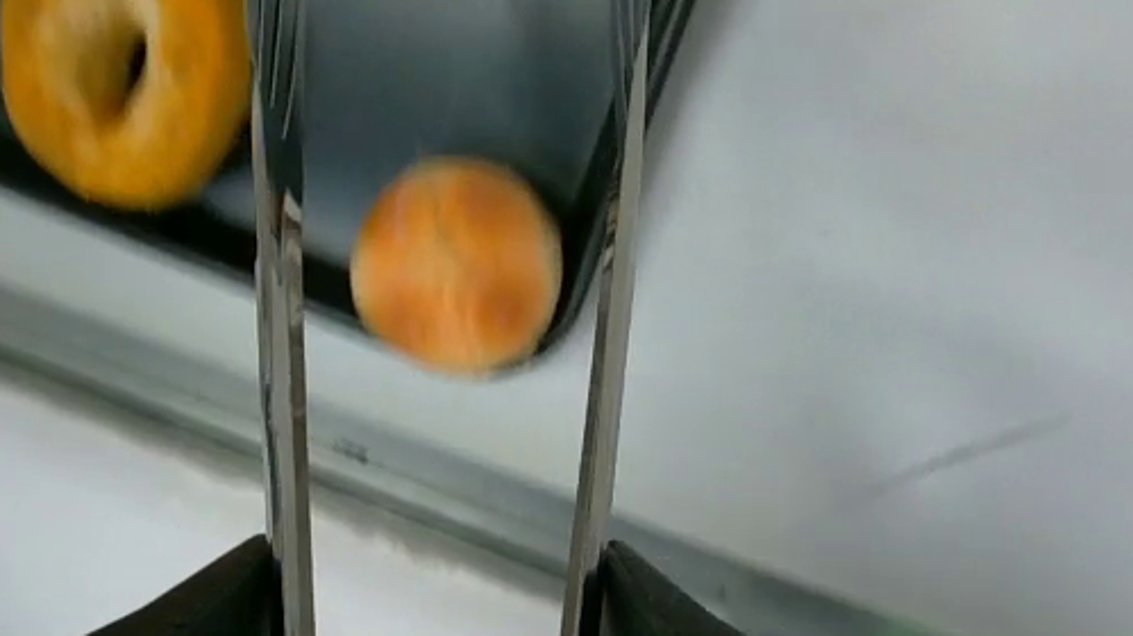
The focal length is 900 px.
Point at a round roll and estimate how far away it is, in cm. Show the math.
Location: (457, 264)
Endpoints: (456, 157), (456, 373)
Size in pixels = 373 - 157 = 216 px
Physical size ≈ 6.7 cm
Distance from the camera = focal length * physical size / size in pixels = 900 * 6.7 / 216 = 27.9 cm
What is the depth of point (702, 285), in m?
0.291
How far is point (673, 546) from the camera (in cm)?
33.5
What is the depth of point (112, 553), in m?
0.412
